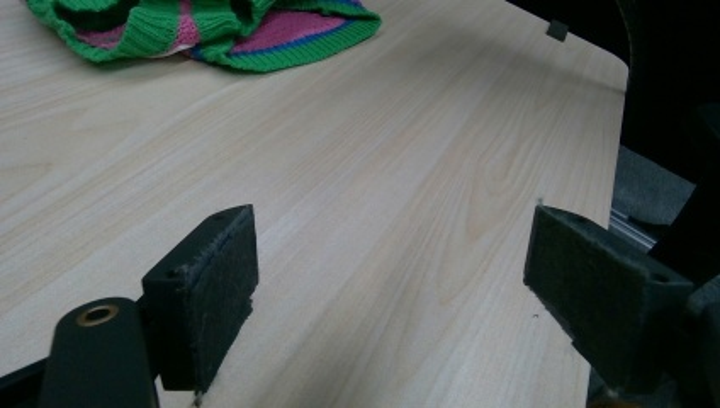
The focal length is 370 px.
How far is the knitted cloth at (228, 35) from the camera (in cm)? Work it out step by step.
Physical size ≈ 19.5 cm
Edges: (60, 35), (372, 35)
Size in pixels = 372 − 60 = 312 px
Distance = focal length × physical size / size in pixels = 370 × 19.5 / 312 = 23.1 cm
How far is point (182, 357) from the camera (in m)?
0.067
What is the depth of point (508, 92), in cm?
28.8
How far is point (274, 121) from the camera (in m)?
0.205
